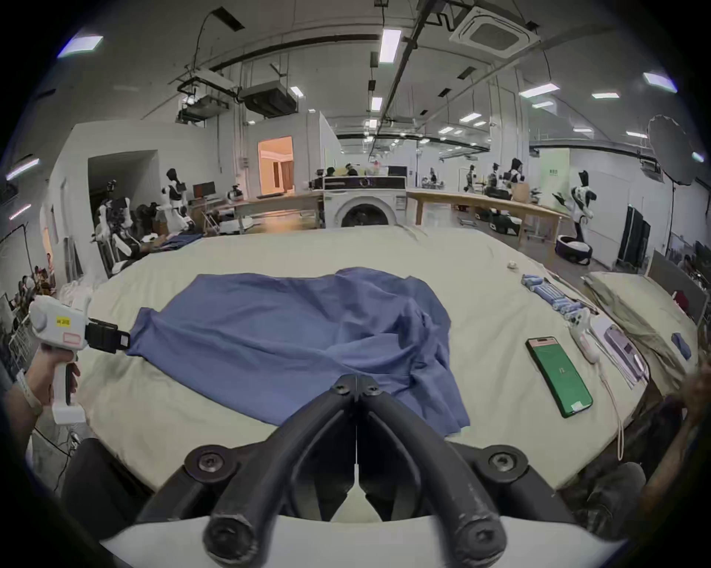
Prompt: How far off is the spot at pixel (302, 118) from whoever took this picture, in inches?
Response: 190.0

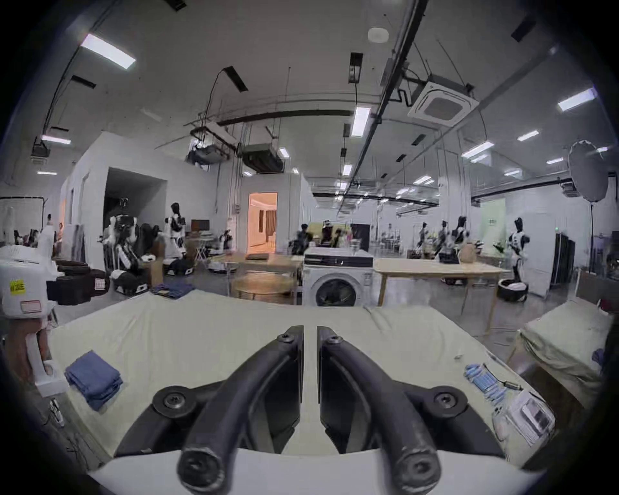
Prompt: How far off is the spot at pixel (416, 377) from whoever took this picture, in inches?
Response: 17.5

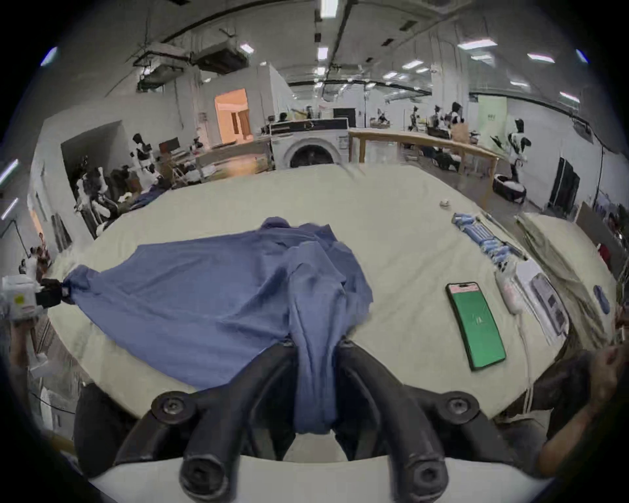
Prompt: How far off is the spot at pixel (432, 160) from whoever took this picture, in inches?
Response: 136.2

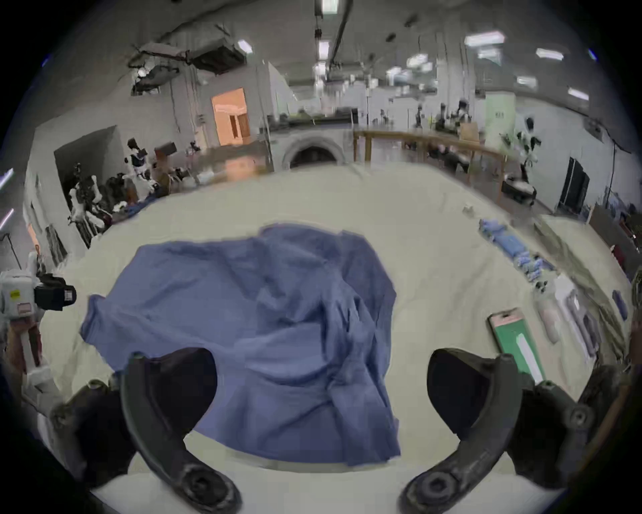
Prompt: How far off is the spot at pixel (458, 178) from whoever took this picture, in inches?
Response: 107.3

